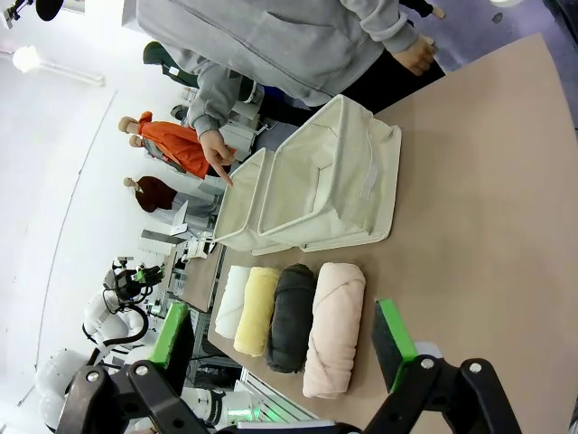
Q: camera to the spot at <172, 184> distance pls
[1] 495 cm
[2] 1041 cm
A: 1
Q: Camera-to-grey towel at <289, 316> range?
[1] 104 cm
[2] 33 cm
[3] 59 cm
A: 3
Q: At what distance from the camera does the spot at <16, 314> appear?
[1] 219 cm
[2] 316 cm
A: 2
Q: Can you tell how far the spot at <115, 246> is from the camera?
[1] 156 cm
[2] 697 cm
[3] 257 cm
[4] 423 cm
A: 4
